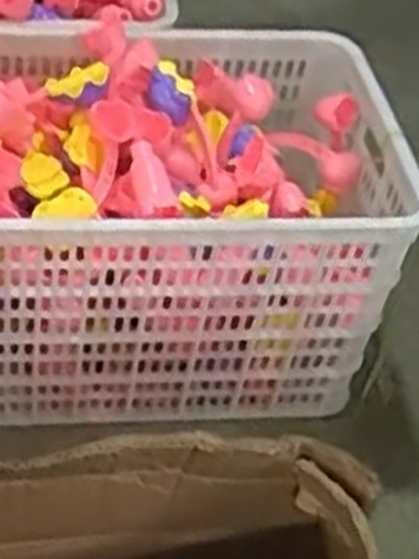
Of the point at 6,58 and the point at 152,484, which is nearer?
the point at 152,484

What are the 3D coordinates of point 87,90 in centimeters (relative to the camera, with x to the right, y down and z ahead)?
(-15.5, -24.0, 125.4)

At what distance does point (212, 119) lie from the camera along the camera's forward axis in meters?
1.45

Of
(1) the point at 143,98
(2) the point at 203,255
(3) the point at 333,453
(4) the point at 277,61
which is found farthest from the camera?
(4) the point at 277,61

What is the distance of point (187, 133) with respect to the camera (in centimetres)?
133.0

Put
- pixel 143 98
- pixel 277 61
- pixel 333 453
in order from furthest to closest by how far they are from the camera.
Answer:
pixel 277 61 > pixel 143 98 > pixel 333 453

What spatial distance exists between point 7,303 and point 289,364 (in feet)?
1.35

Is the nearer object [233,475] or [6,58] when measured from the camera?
[233,475]

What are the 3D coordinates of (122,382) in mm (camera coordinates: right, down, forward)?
(-121, 143, 1353)

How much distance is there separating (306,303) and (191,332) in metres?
0.15

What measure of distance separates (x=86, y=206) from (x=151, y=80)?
22.8cm

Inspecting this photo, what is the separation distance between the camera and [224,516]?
0.86m

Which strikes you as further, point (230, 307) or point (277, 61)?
point (277, 61)

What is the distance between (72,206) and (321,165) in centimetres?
40.9

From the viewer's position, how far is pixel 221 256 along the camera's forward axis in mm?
1212

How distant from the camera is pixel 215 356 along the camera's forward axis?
4.443ft

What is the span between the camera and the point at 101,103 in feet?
4.07

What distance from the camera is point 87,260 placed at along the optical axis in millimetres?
1183

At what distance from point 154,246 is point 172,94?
0.818 ft

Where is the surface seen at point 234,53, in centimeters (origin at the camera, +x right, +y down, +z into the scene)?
(3.5, -33.5, 149.3)

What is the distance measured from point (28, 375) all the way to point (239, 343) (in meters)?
0.29

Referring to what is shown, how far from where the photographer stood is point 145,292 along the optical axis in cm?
123.4

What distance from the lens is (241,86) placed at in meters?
1.38
